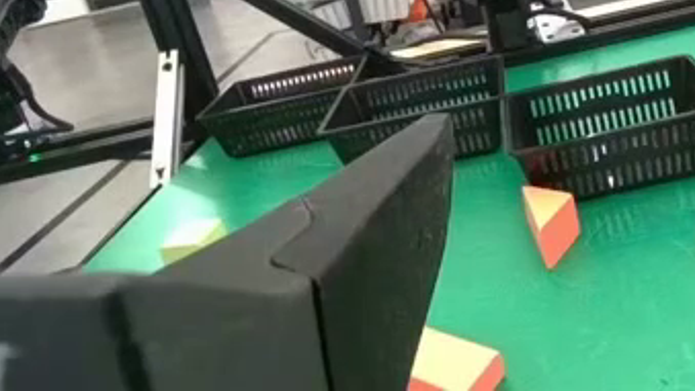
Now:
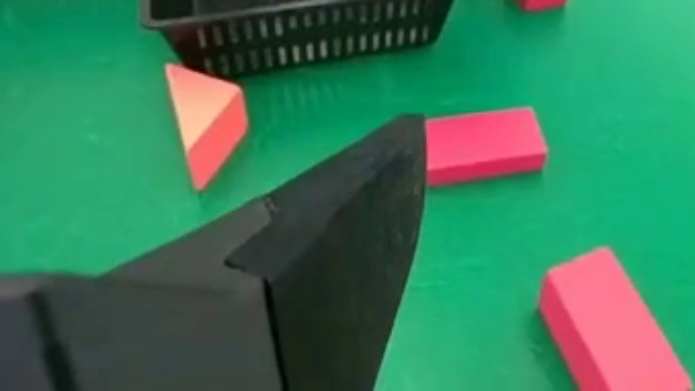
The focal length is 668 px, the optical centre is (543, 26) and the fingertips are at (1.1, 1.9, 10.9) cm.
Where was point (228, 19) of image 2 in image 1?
[559, 147]
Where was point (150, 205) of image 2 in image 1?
[517, 281]
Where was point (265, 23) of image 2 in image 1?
[585, 151]
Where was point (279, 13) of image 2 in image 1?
[593, 140]
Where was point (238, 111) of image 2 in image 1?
[572, 213]
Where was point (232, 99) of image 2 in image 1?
[566, 202]
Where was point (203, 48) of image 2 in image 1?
[546, 174]
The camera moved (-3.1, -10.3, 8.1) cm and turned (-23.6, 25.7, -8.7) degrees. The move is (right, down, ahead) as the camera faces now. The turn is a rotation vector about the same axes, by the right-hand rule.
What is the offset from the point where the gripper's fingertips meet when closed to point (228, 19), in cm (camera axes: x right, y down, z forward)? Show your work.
Same point in image 1: (559, 147)
Lens distortion: small
Without the rotation = (559, 147) rotated by (23.6, -25.7, 8.7) degrees = (237, -163)
Shift in y = -163 − 19 = -182 px
Pixels from centre = -163 − 26 = -189 px
Depth = (focal length × move down − pixels from centre × move ahead) ÷ shift = (668 × (-10.3) − (-189) × 8.1) ÷ (-182) = (-6880.4 − (-1530.9)) ÷ (-182) = -5349.5 ÷ (-182) = 29.4 cm
Right of the camera = (x − centre x) × depth ÷ focal length = (228 − 543) × 29.4 ÷ 668 = -13.9 cm
Down from the camera = (y − centre y) × depth ÷ focal length = (19 − 26) × 29.4 ÷ 668 = -0.3 cm
From the fingertips = (right, down, depth) − fingertips = (-13.9, -0.3, 29.4) − (1.1, 1.9, 10.9) = (-15.0, -2.2, 18.5) cm
Would closing now pinch that exact spot? no
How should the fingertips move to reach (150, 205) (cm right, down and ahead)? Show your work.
Same point in image 1: (517, 281)
Lens distortion: small
Without the rotation = (517, 281) rotated by (23.6, -25.7, 8.7) degrees = (178, -27)
Shift in y = -27 − 205 = -232 px
Pixels from centre = -27 − 26 = -53 px
Depth = (focal length × move down − pixels from centre × move ahead) ÷ shift = (668 × (-10.3) − (-53) × 8.1) ÷ (-232) = (-6880.4 − (-429.3)) ÷ (-232) = -6451.1 ÷ (-232) = 27.8 cm
Right of the camera ≈ -16.6 cm
Down from the camera ≈ 7.6 cm
From the fingertips = (right, down, depth) − fingertips = (-16.6, 7.6, 27.8) − (1.1, 1.9, 10.9) = (-17.7, 5.7, 16.9) cm
Would closing now pinch that exact spot? no
